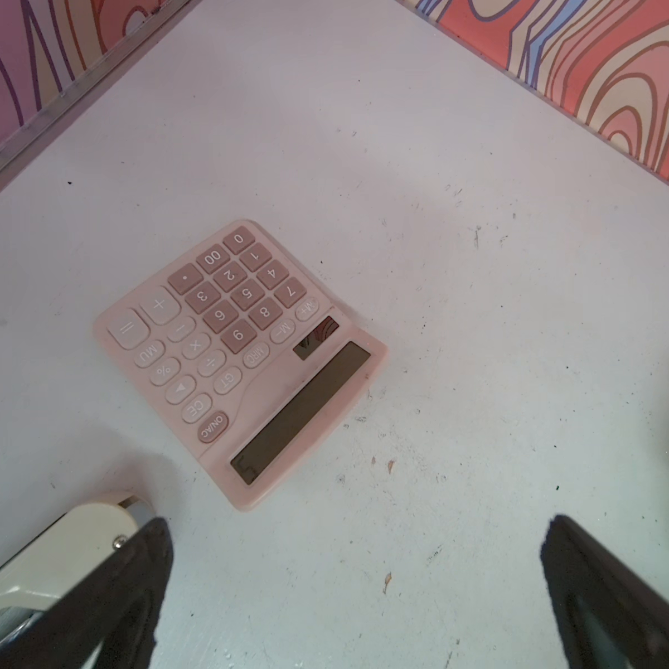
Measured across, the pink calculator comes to 4.7in.
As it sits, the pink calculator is 1.6in tall.
